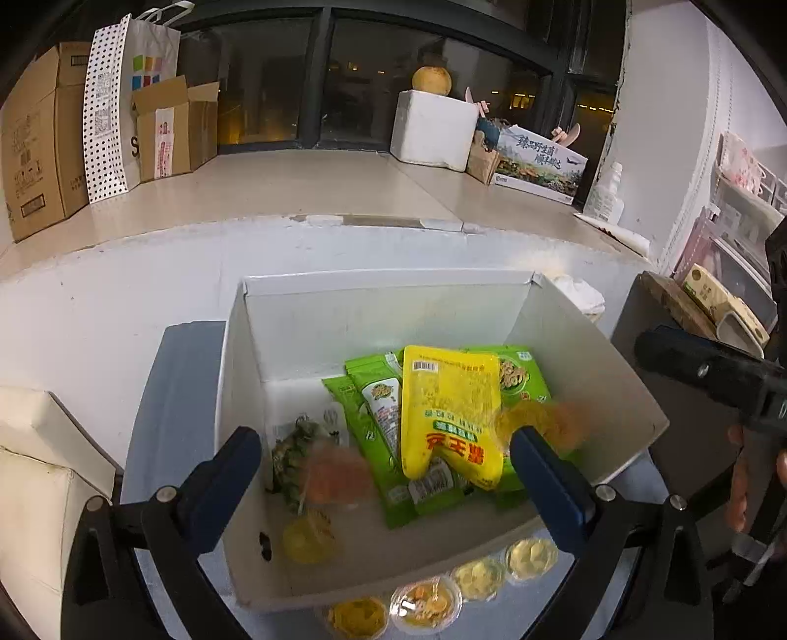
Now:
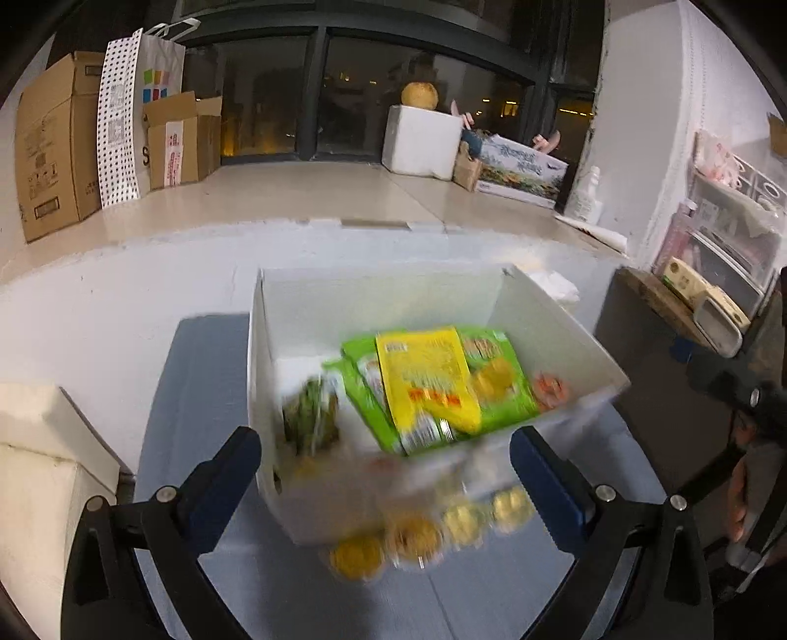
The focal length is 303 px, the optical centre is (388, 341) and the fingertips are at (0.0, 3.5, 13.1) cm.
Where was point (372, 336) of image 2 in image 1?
[380, 354]
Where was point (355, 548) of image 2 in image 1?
[356, 609]
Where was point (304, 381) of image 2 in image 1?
[298, 411]
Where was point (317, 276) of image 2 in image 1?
[311, 288]
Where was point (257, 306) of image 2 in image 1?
[237, 325]
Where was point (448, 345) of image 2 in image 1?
[467, 368]
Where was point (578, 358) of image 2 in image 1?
[614, 388]
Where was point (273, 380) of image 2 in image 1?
[263, 408]
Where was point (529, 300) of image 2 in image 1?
[558, 316]
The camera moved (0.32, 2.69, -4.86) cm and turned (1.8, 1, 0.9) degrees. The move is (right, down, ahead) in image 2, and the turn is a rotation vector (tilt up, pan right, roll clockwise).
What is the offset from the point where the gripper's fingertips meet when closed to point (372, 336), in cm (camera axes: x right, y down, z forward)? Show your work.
Same point in image 1: (380, 354)
Lens distortion: small
With the camera's turn undone = (380, 354) rotated by (-1.8, -1, -0.9) degrees = (375, 364)
Shift in y = 364 − 336 = 28 px
Pixels from centre = 364 − 341 = 23 px
Depth = (focal length × move down − pixels from centre × move ahead) ÷ shift = (303 × 2.69 − 23 × (-4.86)) ÷ 28 = (815.07 − (-111.78)) ÷ 28 = 926.85 ÷ 28 = 33.1 cm
Right of the camera = (x − centre x) × depth ÷ focal length = (372 − 388) × 33.1 ÷ 303 = -1.7 cm
Down from the camera = (y − centre y) × depth ÷ focal length = (336 − 341) × 33.1 ÷ 303 = -0.5 cm
From the fingertips = (right, down, depth) − fingertips = (-1.7, -0.5, 33.1) − (0.0, 3.5, 13.1) = (-1.7, -4.0, 20.0) cm
If I closed now, would that point be between the fingertips? no
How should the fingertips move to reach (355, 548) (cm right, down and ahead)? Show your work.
Same point in image 1: (356, 609)
Lens distortion: too large to triangulate
Depth ≈ 18.4 cm
Right of the camera ≈ -2.5 cm
Down from the camera ≈ 15.2 cm
From the fingertips = (right, down, depth) − fingertips = (-2.5, 15.2, 18.4) − (0.0, 3.5, 13.1) = (-2.5, 11.7, 5.3) cm
If I closed now, would that point be between the fingertips? no
